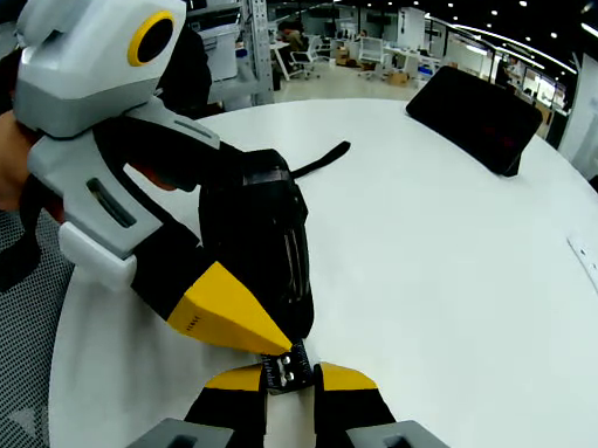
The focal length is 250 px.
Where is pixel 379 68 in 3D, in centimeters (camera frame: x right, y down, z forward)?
(138.4, -268.0, 348.3)

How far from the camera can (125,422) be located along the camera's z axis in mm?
88

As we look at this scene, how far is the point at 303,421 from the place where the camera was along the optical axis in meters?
0.102

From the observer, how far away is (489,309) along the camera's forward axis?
0.441 feet

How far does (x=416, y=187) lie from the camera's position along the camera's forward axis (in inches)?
9.33

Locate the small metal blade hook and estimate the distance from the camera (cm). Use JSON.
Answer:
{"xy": [289, 367], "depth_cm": 10.3}

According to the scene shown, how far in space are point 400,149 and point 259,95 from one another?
2.722 feet

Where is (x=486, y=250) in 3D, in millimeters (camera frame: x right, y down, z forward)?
(164, 20, 171)

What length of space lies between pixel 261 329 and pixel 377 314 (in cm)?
8.6

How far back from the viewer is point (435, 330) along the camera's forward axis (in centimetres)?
13.2

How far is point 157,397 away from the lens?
10.7 cm

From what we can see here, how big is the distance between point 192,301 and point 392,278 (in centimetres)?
13.4

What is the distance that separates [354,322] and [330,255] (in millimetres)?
56

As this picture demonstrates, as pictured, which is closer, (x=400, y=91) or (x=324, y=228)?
(x=324, y=228)

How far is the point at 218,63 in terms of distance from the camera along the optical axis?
93.4 centimetres

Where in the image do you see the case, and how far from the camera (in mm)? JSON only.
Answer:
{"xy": [260, 227], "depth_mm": 97}

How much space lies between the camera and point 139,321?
14.6 centimetres

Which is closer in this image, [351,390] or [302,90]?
[351,390]

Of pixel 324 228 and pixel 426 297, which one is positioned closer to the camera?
pixel 426 297
